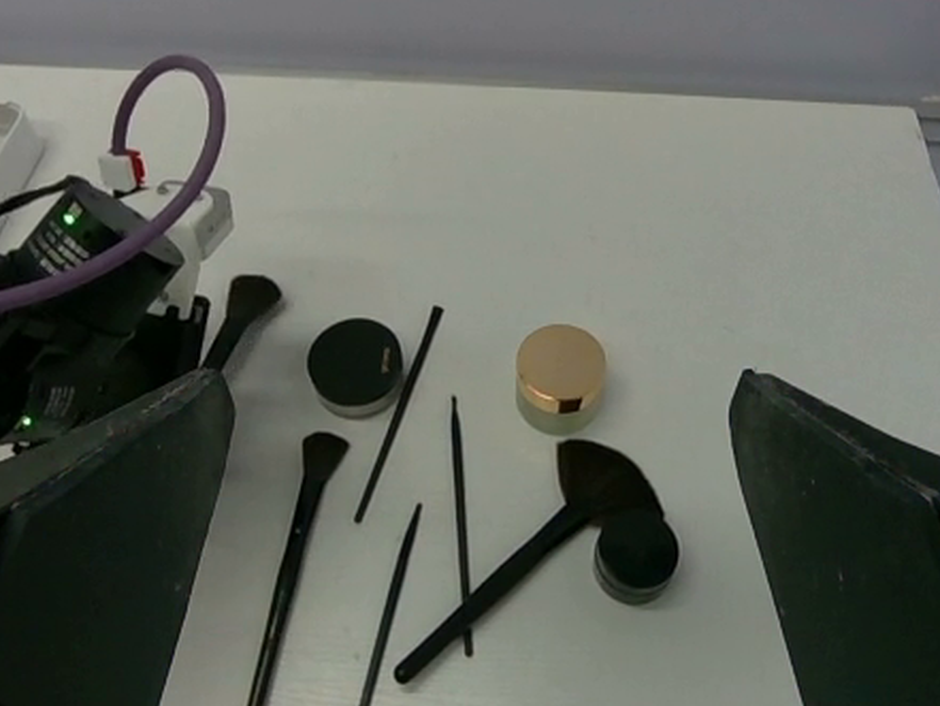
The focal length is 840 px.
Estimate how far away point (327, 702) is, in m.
0.45
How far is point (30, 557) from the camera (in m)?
0.09
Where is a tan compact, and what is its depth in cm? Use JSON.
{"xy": [561, 378], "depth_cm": 51.2}
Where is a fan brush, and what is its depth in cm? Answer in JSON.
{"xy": [546, 542], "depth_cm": 49.0}
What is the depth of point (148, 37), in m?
0.77
